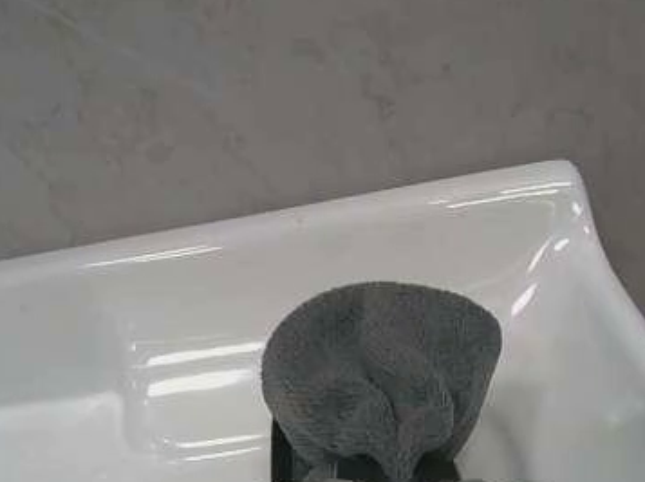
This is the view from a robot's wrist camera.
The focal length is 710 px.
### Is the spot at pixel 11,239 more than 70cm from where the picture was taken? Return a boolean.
False

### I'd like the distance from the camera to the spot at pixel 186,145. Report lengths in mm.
305mm.

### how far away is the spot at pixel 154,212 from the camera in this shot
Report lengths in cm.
32cm.

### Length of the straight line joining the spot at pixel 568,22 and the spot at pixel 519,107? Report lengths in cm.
4cm.

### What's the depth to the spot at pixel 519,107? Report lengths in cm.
30cm.

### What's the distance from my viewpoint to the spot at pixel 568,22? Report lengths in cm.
28cm.

